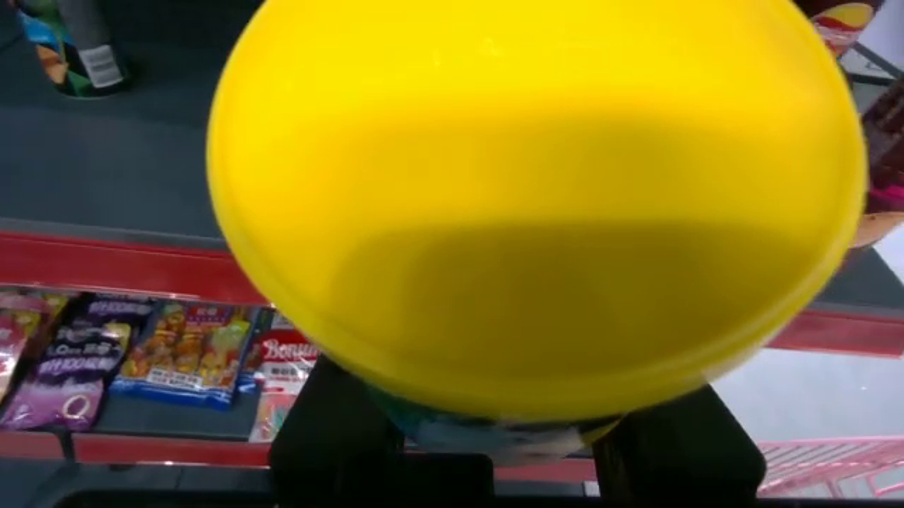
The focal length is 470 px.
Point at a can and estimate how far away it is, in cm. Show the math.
Pixel: (64, 26)
Opposite edges: (39, 57), (106, 27)
Size in the image = √((106 − 39)² + (57 − 27)²) = 73 px
Real size ≈ 6.1 cm
Depth = focal length × real size ÷ size in the image = 470 × 6.1 ÷ 73 = 39.3 cm
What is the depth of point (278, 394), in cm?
66.1
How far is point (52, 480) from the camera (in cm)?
87.0
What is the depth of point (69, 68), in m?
0.409
